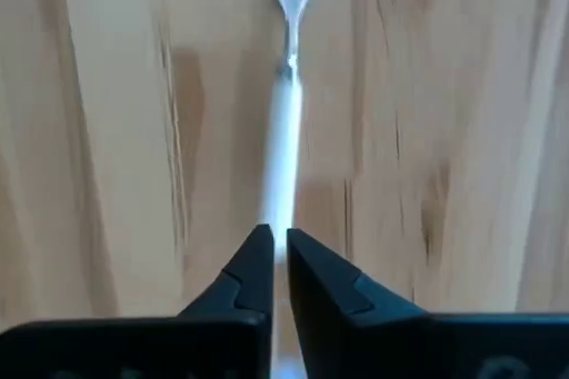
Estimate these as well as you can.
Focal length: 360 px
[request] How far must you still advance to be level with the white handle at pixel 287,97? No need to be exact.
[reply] approximately 0.07 m
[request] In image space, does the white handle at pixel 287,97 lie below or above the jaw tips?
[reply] above
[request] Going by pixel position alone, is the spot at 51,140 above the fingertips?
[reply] yes
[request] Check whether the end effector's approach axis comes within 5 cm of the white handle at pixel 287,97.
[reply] yes
